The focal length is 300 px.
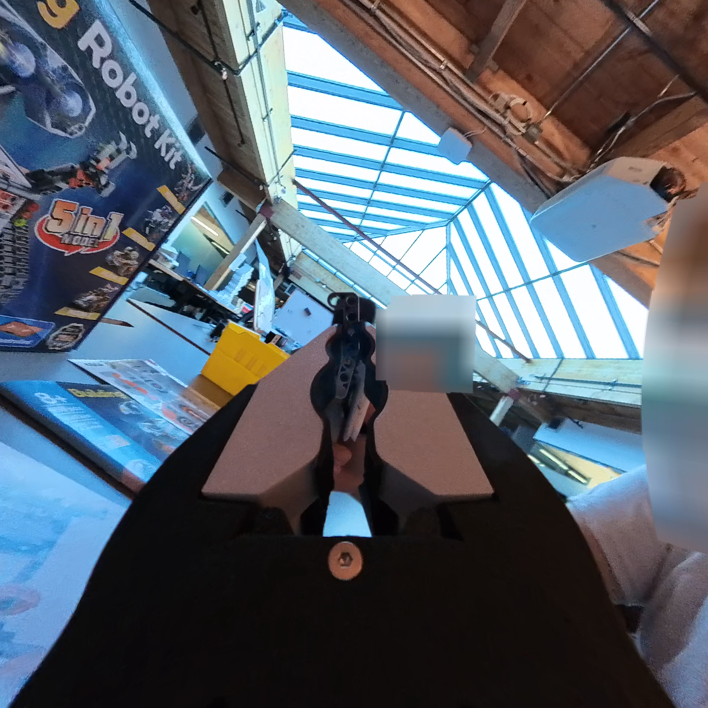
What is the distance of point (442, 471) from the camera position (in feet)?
0.225

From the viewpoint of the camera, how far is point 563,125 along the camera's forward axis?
2359 mm

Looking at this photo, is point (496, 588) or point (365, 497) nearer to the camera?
point (496, 588)

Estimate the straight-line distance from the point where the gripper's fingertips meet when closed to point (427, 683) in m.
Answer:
0.128

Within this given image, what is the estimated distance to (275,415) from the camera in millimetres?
84

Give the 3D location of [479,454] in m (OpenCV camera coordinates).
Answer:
(0.031, 0.024, 0.072)

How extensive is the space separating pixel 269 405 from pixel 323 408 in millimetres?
24

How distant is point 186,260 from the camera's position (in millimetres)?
4549

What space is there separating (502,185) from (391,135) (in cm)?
334.7

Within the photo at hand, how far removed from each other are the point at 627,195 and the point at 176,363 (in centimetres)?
237.7

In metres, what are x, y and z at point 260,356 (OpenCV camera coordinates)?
(-0.158, 0.004, 0.501)

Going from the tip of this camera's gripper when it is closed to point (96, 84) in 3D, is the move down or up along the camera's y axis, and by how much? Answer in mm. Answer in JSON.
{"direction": "up", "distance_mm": 141}

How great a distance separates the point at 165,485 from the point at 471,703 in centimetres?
6.5

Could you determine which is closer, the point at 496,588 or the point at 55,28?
the point at 496,588

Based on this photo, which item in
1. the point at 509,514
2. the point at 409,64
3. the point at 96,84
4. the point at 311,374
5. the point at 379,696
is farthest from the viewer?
the point at 409,64

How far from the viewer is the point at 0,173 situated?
159 mm

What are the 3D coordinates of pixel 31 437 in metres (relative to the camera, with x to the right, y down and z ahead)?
(-0.187, 0.048, 0.172)

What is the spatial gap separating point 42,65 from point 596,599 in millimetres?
285

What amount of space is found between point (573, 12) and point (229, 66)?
3.543 m

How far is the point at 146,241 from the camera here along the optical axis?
0.282 m

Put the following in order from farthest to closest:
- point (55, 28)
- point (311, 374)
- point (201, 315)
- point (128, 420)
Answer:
point (201, 315) > point (128, 420) > point (55, 28) > point (311, 374)

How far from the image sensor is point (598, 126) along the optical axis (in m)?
2.233

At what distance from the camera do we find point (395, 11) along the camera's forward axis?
2161 mm

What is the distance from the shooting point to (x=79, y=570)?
125 millimetres

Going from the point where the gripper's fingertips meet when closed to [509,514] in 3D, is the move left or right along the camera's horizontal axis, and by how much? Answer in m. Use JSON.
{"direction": "right", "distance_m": 0.032}

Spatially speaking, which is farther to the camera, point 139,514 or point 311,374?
point 311,374

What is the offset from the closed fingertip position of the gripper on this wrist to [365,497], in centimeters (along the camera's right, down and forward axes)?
(1.1, 13.8, 10.3)
